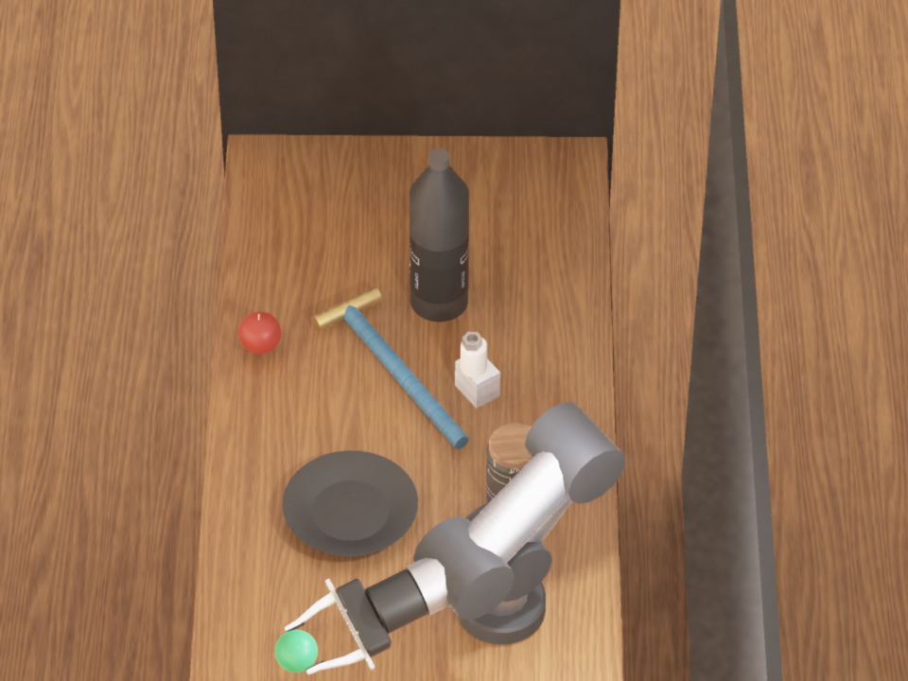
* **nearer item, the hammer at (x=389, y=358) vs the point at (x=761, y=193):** the hammer at (x=389, y=358)
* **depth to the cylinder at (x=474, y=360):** 5.00 m
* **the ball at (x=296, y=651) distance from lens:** 4.54 m
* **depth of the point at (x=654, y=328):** 6.33 m
